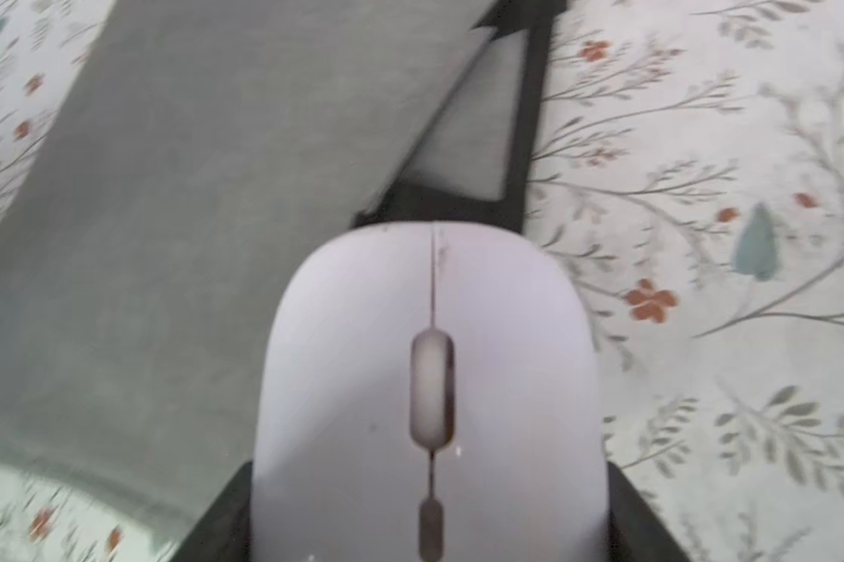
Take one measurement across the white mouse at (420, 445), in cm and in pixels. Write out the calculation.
Real size ~ 5.3 cm
Endpoints: (255, 445), (601, 445)
Apparent size = 601 - 255 = 346 px
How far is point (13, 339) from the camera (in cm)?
26.4
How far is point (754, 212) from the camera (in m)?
0.219
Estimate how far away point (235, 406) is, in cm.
21.3
